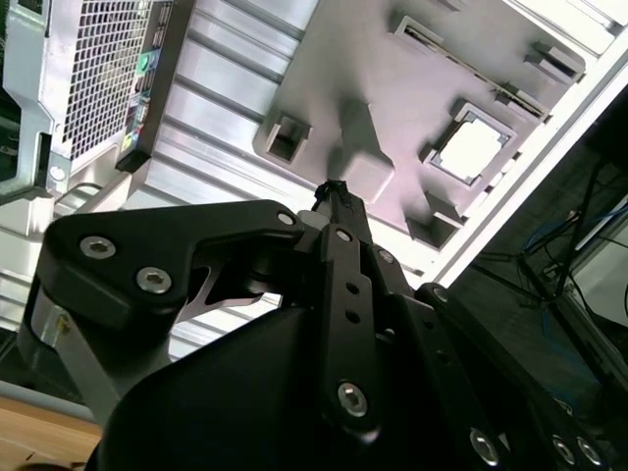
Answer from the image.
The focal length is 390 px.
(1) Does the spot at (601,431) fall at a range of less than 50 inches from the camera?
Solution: No.
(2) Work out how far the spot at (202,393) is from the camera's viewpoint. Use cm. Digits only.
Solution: 6.2
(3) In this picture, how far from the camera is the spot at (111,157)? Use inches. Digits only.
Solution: 12.2
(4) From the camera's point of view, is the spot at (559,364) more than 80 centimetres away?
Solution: Yes.
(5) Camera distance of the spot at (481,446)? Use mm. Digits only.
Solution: 66
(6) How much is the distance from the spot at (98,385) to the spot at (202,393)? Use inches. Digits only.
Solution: 0.9
